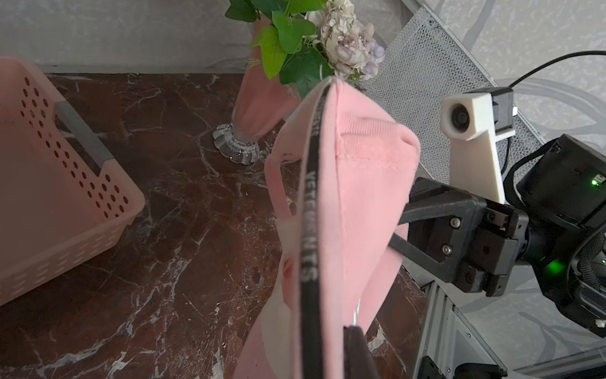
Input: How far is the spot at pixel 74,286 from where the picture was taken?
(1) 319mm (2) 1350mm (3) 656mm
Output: 1
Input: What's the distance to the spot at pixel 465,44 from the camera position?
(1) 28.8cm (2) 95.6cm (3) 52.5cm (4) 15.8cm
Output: 3
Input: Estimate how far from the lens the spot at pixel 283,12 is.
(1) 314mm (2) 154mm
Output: 1
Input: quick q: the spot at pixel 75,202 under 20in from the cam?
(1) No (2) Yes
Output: 2
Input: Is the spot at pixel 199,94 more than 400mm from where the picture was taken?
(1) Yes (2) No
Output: 1
